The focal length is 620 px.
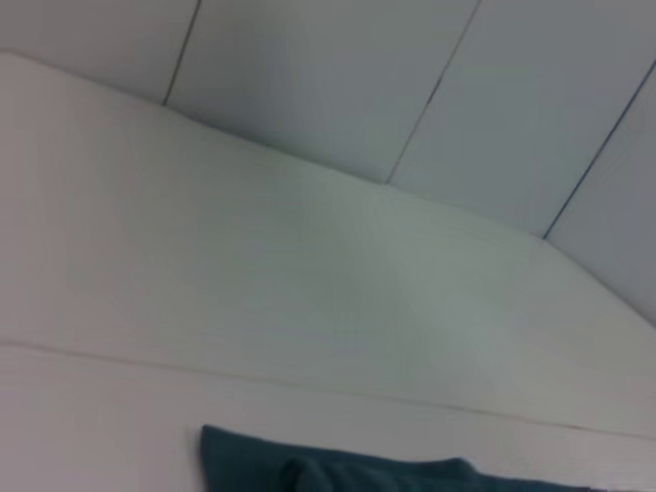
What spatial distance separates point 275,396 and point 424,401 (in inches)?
5.43

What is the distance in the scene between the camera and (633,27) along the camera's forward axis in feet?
3.527

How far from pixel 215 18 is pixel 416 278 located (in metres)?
0.456

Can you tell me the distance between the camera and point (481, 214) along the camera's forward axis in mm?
1177

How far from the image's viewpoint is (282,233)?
67.6 cm

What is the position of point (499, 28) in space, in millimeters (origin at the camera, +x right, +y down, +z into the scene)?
(283, -353, 1000)

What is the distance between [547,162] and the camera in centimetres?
116.3

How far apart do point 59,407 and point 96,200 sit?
26.9 cm

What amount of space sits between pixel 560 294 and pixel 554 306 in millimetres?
78

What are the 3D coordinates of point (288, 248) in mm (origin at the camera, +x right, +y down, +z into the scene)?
(-34, -2, 645)

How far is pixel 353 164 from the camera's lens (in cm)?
104.2

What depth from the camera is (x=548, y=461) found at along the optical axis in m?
0.491

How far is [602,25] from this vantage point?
3.456 ft

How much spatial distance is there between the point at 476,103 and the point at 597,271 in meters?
0.389

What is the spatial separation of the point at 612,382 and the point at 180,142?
58.9 centimetres

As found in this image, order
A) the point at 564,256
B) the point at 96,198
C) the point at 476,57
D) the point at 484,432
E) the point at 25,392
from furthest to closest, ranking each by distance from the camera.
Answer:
the point at 564,256 → the point at 476,57 → the point at 96,198 → the point at 484,432 → the point at 25,392

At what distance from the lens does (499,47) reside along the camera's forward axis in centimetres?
101.6

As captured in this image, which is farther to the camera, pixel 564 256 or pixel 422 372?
pixel 564 256

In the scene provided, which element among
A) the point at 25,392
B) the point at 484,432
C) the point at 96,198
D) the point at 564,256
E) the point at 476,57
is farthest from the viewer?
the point at 564,256

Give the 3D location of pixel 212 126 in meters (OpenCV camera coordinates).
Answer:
(-0.162, -0.186, 0.936)

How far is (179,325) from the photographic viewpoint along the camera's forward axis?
1.430 ft

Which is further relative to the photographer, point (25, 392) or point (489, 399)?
point (489, 399)

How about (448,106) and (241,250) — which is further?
(448,106)
